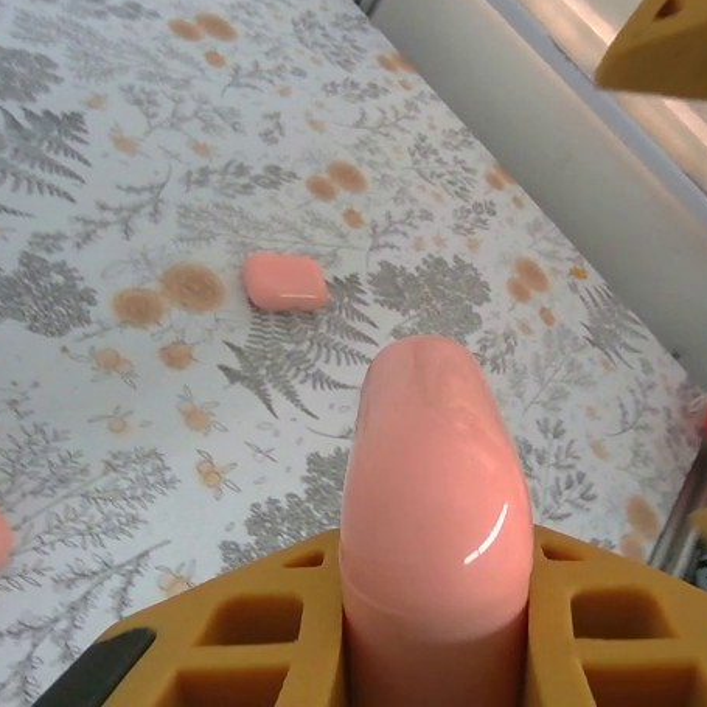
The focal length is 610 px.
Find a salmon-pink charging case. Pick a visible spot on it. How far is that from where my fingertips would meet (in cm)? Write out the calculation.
Where the fingertips would meet: at (434, 562), depth ≈ 9.3 cm
Salmon-pink charging case: at (437, 513), depth ≈ 6.4 cm
Ahead = object depth − fingertip depth = 6.4 − 9.3 = -2.9 cm
Right of the fingertips ≈ 0.0 cm
Down from the fingertips ≈ -1.6 cm
Distance = √(ahead² + right² + down²) = √((-2.9)² + 0.0² + (-1.6)²) = 3.3 cm
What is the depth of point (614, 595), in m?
0.07
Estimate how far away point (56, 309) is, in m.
0.35
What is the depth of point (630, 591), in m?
0.07
